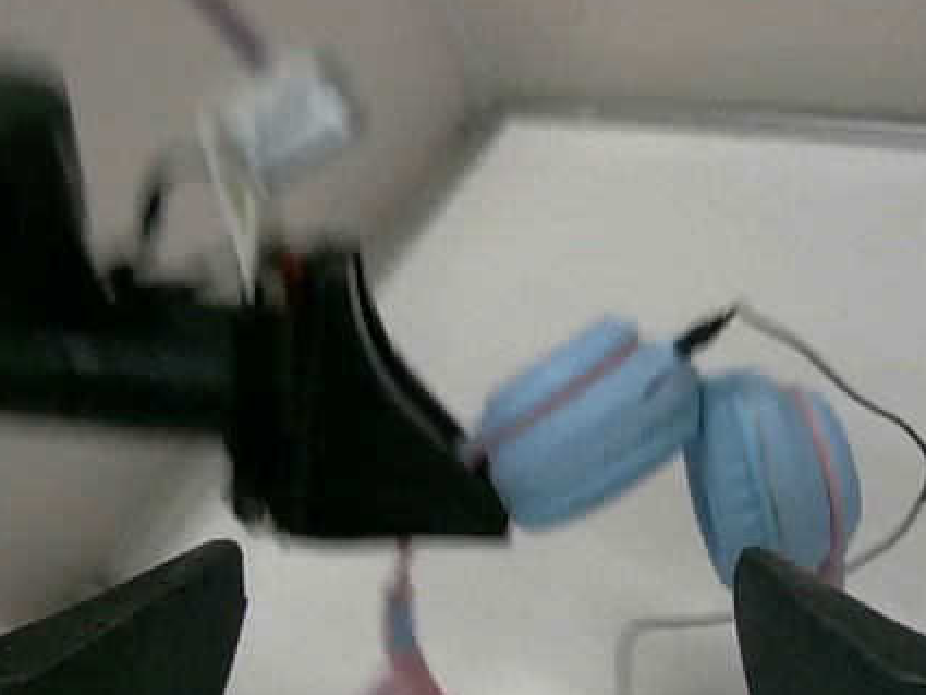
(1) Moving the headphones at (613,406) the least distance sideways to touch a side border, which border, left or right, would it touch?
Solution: right
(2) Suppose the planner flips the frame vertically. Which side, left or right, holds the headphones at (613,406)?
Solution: right
